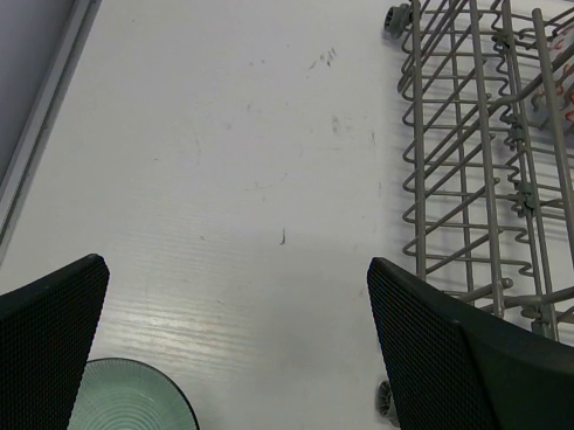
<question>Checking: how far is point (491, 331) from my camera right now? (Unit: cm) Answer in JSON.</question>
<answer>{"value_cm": 8.9}</answer>
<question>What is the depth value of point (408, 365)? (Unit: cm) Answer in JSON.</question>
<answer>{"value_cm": 11.3}</answer>
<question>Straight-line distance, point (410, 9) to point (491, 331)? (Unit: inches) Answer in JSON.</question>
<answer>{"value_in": 18.4}</answer>
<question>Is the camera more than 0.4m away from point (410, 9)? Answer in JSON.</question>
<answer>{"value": true}</answer>
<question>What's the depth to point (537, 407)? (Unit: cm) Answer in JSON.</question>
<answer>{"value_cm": 6.3}</answer>
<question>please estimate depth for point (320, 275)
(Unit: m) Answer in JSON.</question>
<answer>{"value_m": 0.390}</answer>
